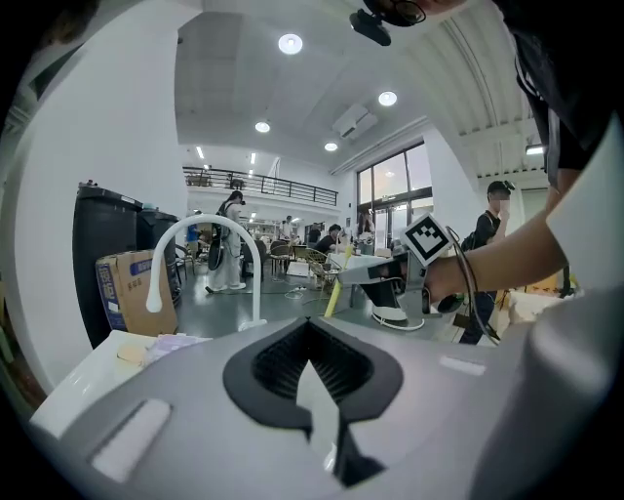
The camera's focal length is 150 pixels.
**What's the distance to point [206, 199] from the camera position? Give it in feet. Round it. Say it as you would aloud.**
Sixteen feet.

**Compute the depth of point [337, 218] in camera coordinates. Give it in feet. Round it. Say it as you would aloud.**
Twenty-four feet.

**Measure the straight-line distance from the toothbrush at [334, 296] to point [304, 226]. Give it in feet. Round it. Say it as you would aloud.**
Twenty-two feet.

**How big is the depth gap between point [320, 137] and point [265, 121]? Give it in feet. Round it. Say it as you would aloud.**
Three feet.

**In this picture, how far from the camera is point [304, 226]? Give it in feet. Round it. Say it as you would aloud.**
Twenty-two feet.

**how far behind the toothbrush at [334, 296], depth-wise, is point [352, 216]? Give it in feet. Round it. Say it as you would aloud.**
Twenty feet.

